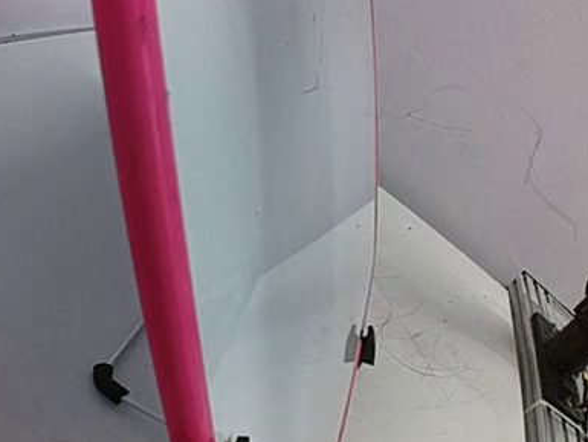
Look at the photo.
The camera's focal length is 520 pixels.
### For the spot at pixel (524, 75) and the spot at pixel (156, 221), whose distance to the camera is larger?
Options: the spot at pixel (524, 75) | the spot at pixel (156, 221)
the spot at pixel (524, 75)

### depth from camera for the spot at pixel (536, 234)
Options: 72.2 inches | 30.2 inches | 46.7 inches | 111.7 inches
30.2 inches

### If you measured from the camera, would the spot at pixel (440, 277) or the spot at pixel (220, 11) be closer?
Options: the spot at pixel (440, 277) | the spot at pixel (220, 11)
the spot at pixel (220, 11)

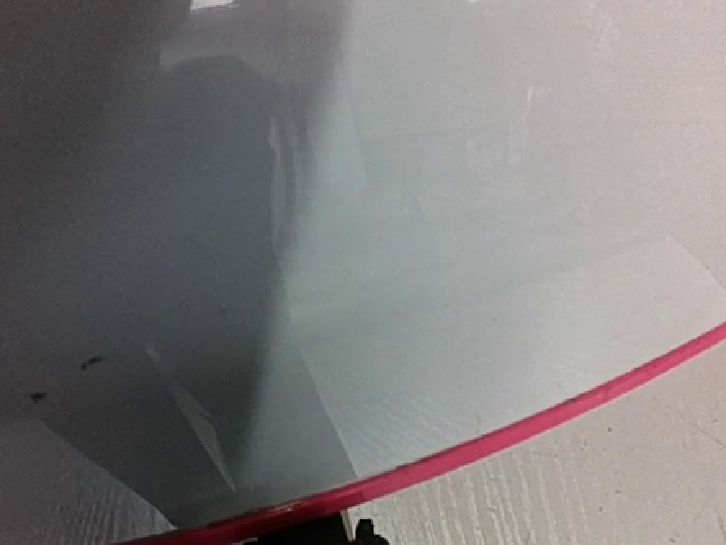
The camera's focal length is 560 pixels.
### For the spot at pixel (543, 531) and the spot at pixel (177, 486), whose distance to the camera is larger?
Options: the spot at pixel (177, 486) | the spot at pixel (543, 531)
the spot at pixel (543, 531)

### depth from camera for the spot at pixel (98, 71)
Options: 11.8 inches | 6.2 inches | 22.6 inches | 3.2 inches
3.2 inches

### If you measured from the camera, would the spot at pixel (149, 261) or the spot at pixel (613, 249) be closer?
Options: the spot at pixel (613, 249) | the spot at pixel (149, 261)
the spot at pixel (149, 261)

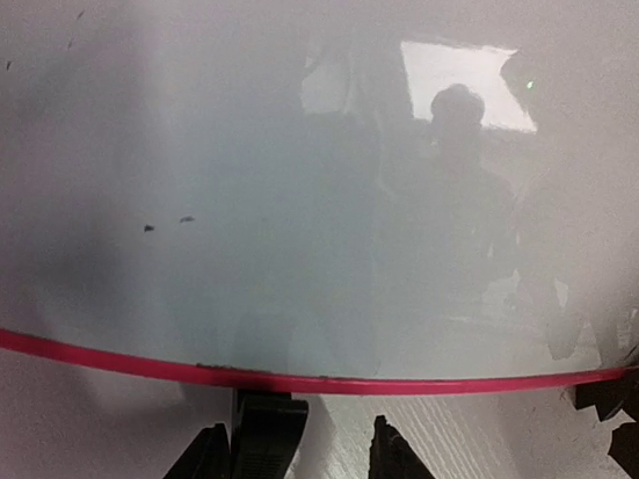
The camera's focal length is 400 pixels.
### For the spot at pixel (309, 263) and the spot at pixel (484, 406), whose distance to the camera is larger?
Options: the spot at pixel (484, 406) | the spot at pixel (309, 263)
the spot at pixel (484, 406)

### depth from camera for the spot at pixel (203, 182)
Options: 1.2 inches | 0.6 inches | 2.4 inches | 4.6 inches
2.4 inches

